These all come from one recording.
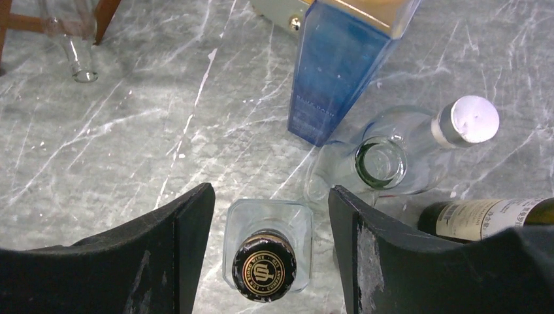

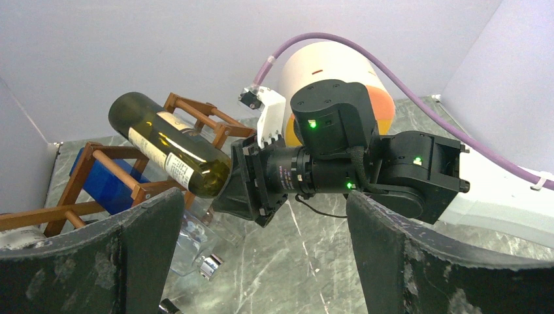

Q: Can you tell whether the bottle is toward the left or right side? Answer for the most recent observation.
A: Left.
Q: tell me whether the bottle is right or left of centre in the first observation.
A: Right.
